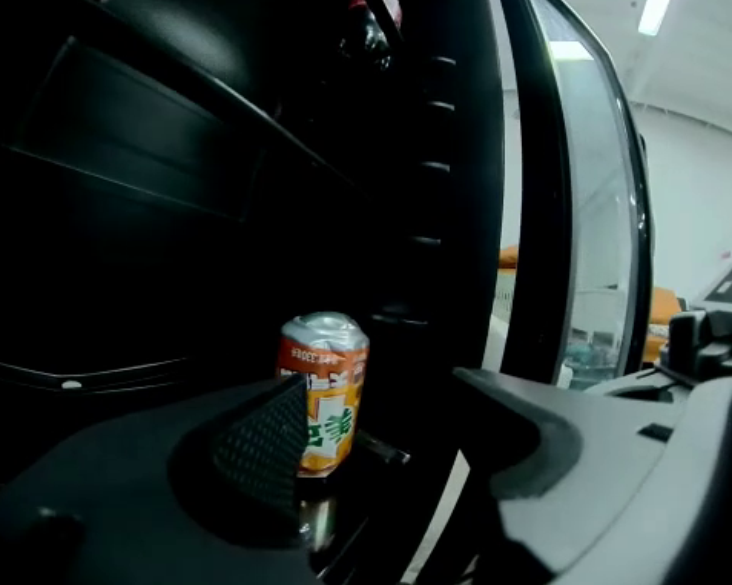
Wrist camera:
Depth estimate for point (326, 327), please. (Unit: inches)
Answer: about 5.8 inches
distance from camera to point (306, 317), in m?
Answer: about 0.155 metres
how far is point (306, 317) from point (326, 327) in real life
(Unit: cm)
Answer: about 1.8 centimetres
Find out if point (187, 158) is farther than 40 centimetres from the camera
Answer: no
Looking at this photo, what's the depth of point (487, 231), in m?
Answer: about 0.163 metres
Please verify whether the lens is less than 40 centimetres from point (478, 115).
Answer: yes
